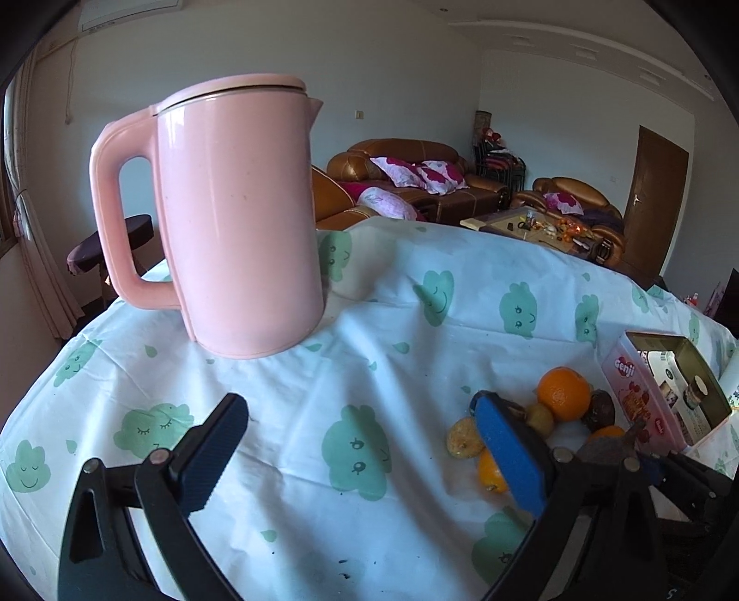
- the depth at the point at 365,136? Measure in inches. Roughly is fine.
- The depth is 96 in.
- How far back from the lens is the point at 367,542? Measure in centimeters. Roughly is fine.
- Approximately 11 cm.
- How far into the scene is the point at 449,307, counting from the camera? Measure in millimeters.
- It's 273 mm away.
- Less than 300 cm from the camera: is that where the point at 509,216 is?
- yes
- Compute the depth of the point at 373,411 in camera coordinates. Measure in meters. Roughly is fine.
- The camera is 0.18 m from the point at 373,411.
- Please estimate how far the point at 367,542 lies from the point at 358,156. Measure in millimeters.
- Around 2577 mm, point to point.
